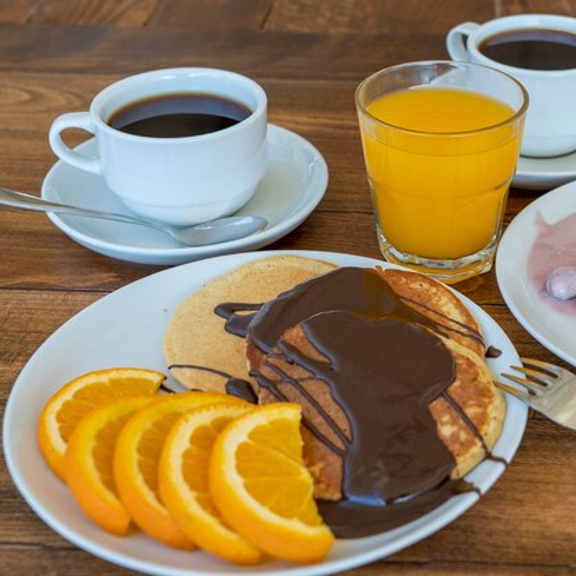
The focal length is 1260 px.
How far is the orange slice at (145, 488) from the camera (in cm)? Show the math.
Endpoints: (207, 392), (160, 542)
True size ≈ 6.1 cm
Apparent size = √((207 − 160)² + (542 − 392)²) = 157 px
Depth = focal length × true size / apparent size = 1260 × 6.1 / 157 = 49.0 cm
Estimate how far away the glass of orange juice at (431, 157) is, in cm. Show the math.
Endpoints: (443, 60), (445, 282)
True size ≈ 11.4 cm
Apparent size = √((445 − 443)² + (282 − 60)²) = 222 px
Depth = focal length × true size / apparent size = 1260 × 11.4 / 222 = 64.7 cm
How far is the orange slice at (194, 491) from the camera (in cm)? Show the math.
Endpoints: (231, 398), (241, 564)
True size ≈ 6.3 cm
Apparent size = √((241 − 231)² + (564 − 398)²) = 166 px
Depth = focal length × true size / apparent size = 1260 × 6.3 / 166 = 47.8 cm
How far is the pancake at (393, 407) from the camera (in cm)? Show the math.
Endpoints: (261, 401), (505, 401)
True size ≈ 10.2 cm
Apparent size = 505 − 261 = 244 px
Depth = focal length × true size / apparent size = 1260 × 10.2 / 244 = 52.7 cm
